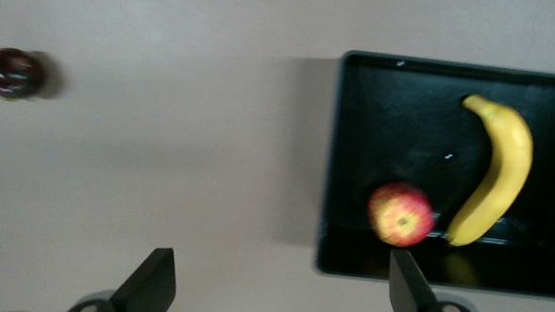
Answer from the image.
> Does moving the apple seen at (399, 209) leftward, as the camera sees it, eat into the gap between it and the banana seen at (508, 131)?
no
> If the gripper's lateral error is its position minus the apple's, with leftward positive in the camera view, is that error positive or negative?
positive
> Does a tool sliding straight from the dark round fruit seen at (22, 73) to the banana move toward the image's left edge?
no
> If the robot turns its camera a little to the right, does the dark round fruit seen at (22, 73) move toward the middle of the view?
no
